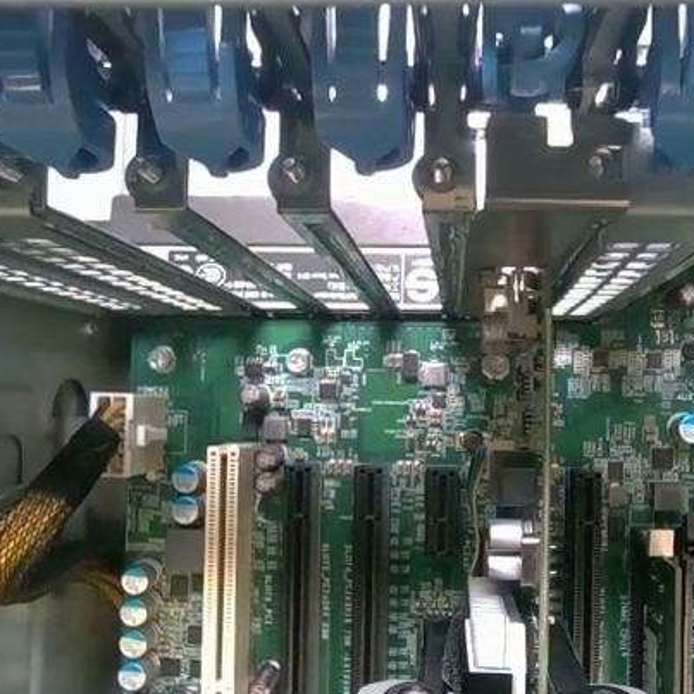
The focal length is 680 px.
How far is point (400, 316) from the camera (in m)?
0.20
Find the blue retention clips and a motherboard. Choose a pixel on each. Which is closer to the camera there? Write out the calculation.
Blue retention clips: pixel (359, 74), depth ≈ 7.9 cm
Motherboard: pixel (391, 462), depth ≈ 20.2 cm
Compare the depths: 7.9 < 20.2
Closer to the camera: blue retention clips
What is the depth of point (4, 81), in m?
0.08
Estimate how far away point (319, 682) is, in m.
0.20
